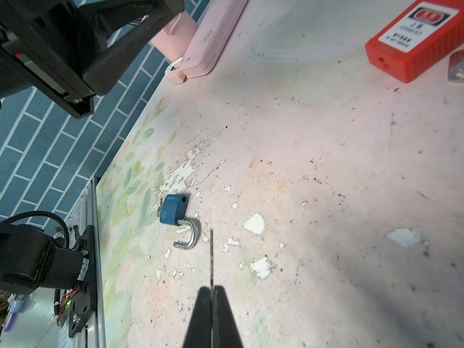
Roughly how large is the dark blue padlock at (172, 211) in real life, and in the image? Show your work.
Real size ≈ 3.6 cm
Edge pixels: (170, 224), (176, 194)
Size in pixels = sqrt((176 - 170)^2 + (224 - 194)^2) = 31 px
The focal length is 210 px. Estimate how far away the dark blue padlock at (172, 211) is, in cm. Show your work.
Depth = focal length * real size / size in pixels = 210 * 3.6 / 31 = 24.4 cm
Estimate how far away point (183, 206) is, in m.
0.271
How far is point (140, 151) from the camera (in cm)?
46.2
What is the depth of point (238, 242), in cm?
19.9
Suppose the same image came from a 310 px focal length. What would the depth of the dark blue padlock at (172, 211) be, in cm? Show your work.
Depth = focal length * real size / size in pixels = 310 * 3.6 / 31 = 36.0 cm
